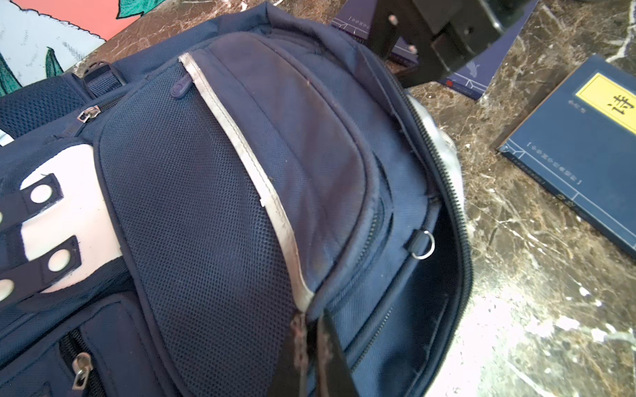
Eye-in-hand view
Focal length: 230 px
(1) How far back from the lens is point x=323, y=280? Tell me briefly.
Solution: Point x=323, y=280 appears at a camera distance of 9.9 cm.
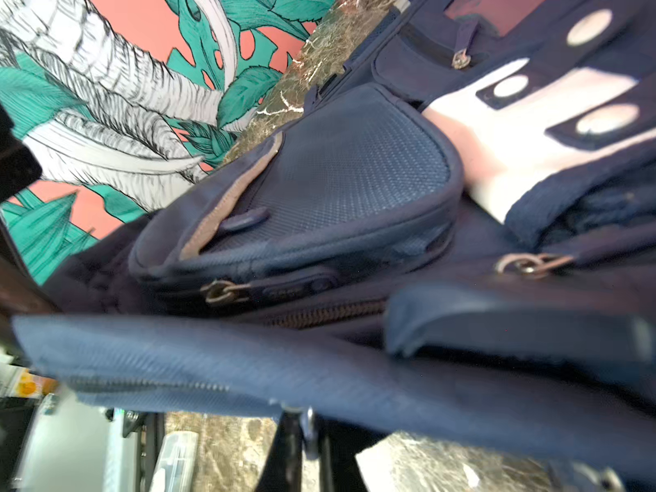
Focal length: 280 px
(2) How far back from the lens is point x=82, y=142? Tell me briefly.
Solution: Point x=82, y=142 appears at a camera distance of 47.8 cm.
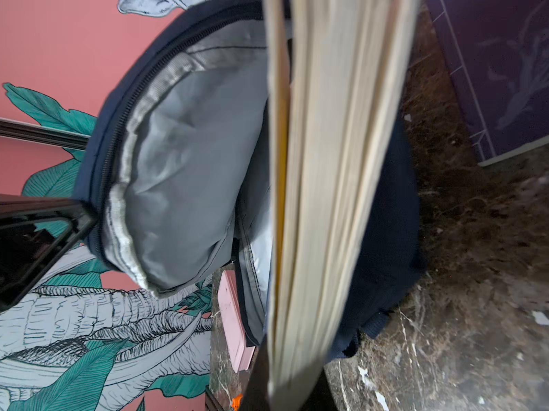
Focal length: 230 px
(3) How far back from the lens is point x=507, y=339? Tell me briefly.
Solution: Point x=507, y=339 appears at a camera distance of 12.8 cm.
